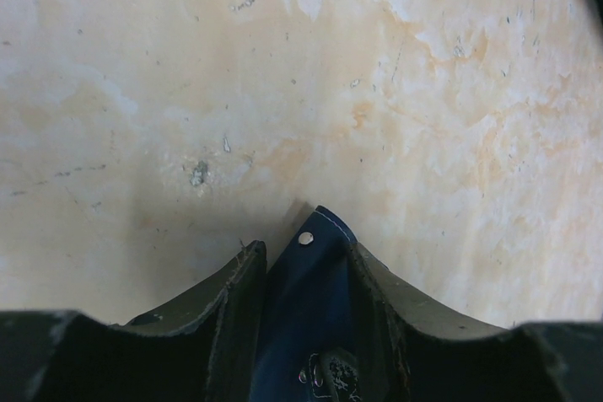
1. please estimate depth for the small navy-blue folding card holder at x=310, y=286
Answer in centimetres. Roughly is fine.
15 cm
